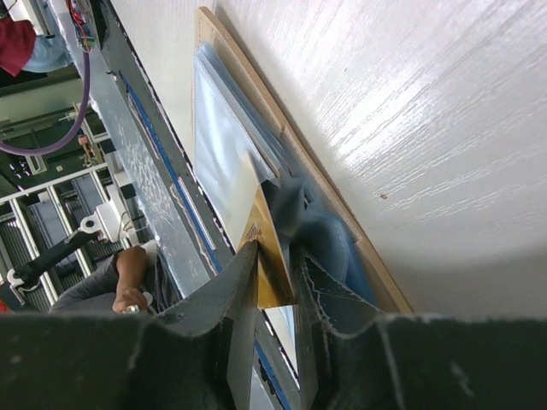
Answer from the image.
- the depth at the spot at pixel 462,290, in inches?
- 3.3 in.
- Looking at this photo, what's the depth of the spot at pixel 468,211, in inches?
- 2.9 in.
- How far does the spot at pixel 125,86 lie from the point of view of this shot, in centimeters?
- 34.3 cm.
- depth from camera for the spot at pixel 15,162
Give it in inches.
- 177.0 in.
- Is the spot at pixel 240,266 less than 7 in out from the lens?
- Yes.
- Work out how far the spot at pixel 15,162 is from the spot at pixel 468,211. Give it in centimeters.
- 546.2 cm.
